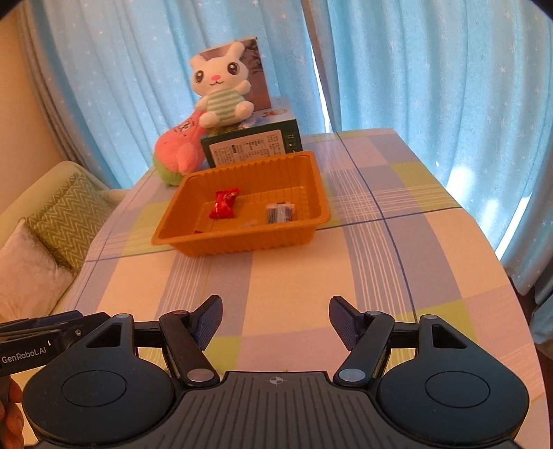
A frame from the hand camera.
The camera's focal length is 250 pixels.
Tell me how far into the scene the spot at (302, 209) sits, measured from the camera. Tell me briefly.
Roughly 45.8 centimeters from the viewpoint.
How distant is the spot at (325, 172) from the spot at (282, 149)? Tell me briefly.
approx 10.5 centimeters
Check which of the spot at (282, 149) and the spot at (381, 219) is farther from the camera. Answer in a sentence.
The spot at (282, 149), it's more distant.
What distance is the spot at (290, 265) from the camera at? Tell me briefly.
About 37.7 centimeters.
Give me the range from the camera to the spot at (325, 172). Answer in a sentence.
That's 53.6 centimeters.
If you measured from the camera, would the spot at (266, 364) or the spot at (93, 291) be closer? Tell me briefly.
The spot at (266, 364), I think.
